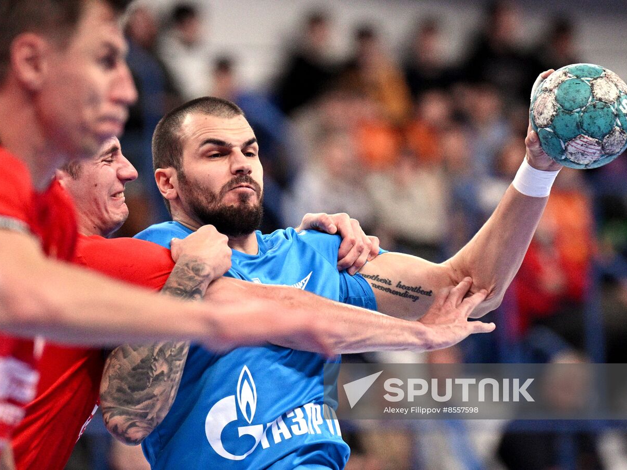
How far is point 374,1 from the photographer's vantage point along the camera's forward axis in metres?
12.6

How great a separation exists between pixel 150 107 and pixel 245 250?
185 inches

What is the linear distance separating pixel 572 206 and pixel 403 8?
201 inches

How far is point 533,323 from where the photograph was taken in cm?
807

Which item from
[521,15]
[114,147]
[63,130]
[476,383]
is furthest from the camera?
[521,15]

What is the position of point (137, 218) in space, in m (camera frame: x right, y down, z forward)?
(-1.67, -0.15, 7.82)

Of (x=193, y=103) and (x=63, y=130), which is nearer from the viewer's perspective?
(x=63, y=130)

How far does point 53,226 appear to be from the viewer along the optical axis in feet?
7.81

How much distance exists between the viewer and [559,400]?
23.4 feet

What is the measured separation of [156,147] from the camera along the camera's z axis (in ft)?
13.8

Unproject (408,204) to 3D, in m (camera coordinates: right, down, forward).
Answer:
(1.04, -0.33, 9.09)

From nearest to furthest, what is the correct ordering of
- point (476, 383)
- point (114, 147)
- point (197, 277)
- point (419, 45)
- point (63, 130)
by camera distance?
point (63, 130) < point (197, 277) < point (114, 147) < point (476, 383) < point (419, 45)

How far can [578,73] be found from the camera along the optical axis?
3.84 metres

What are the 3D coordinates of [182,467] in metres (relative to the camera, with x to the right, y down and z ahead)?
(-0.55, 0.98, 3.46)

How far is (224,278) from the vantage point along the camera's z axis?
3.37m

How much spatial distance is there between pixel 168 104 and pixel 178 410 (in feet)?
17.6

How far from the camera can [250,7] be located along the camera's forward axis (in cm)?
1181

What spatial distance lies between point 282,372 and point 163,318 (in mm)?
1767

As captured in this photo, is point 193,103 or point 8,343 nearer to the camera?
point 8,343

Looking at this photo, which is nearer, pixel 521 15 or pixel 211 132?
pixel 211 132

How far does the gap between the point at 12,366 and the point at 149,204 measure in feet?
18.6

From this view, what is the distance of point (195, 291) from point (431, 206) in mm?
6352

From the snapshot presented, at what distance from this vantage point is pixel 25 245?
1876 mm
